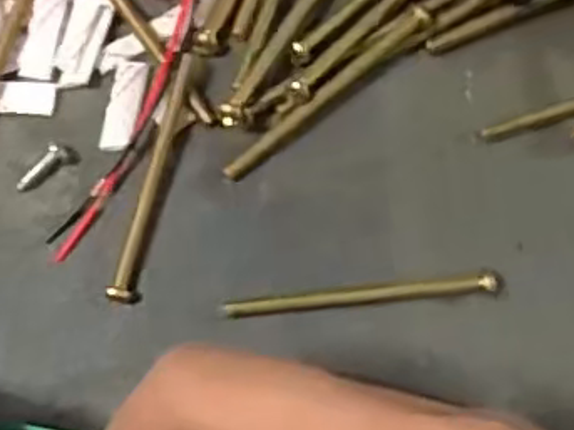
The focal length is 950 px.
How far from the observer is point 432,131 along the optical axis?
228mm

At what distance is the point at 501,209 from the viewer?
0.739ft

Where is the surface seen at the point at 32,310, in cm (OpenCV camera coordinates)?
(-5.7, 2.1, 20.8)

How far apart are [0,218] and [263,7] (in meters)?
0.08

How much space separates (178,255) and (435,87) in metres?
0.07

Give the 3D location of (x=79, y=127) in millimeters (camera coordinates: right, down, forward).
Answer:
(-48, -20, 216)

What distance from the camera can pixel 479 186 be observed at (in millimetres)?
226

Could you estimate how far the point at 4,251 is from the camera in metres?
0.21

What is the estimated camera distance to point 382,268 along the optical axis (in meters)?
0.22

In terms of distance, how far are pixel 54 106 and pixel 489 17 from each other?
0.10 metres

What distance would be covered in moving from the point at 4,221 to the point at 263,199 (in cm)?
5.9

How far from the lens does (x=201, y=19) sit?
0.723ft

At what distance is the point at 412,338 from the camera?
0.22 m

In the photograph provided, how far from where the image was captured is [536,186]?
0.744 ft

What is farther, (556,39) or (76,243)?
(556,39)

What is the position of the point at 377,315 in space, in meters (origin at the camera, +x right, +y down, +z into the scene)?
(0.019, 0.022, 0.216)

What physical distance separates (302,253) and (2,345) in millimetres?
70

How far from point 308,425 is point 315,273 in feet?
0.26

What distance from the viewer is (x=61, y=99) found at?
21.7cm
